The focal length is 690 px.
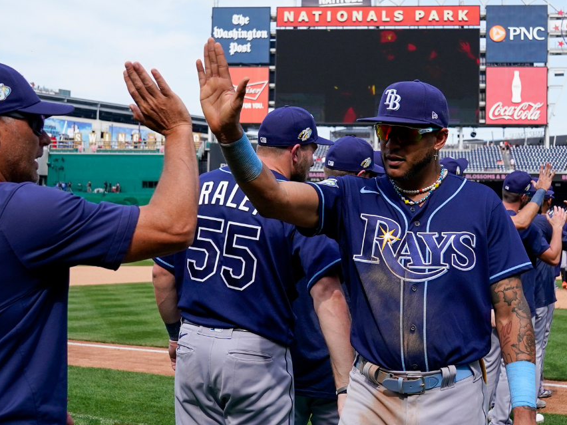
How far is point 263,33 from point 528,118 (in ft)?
51.8

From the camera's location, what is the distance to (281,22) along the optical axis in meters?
40.2

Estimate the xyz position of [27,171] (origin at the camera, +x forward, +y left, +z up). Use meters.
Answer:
(2.24, 0.82, 0.13)

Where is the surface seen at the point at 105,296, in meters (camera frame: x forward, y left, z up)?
(17.69, 4.57, -2.16)

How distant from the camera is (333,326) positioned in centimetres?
315

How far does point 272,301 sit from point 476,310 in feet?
3.08

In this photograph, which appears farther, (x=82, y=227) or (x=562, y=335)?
(x=562, y=335)

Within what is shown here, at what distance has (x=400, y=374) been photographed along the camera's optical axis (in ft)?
8.66

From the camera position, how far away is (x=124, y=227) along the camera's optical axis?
207 cm

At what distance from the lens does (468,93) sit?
3640cm

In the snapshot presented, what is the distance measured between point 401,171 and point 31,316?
60.9 inches

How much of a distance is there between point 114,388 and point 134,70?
6.46 m

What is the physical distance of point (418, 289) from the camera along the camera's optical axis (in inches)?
105

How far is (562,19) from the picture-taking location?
40199 mm

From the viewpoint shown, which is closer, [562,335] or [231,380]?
[231,380]

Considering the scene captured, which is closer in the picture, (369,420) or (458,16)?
(369,420)

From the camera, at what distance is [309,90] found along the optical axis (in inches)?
1476

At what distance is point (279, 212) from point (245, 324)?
722mm

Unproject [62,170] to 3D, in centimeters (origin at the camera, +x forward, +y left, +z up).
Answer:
(5133, 1631, 307)

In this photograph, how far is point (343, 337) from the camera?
10.3 ft

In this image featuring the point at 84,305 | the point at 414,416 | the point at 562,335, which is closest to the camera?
the point at 414,416

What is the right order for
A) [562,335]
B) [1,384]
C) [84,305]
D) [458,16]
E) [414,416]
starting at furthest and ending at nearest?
[458,16] > [84,305] > [562,335] > [414,416] > [1,384]

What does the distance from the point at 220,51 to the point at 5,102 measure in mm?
748
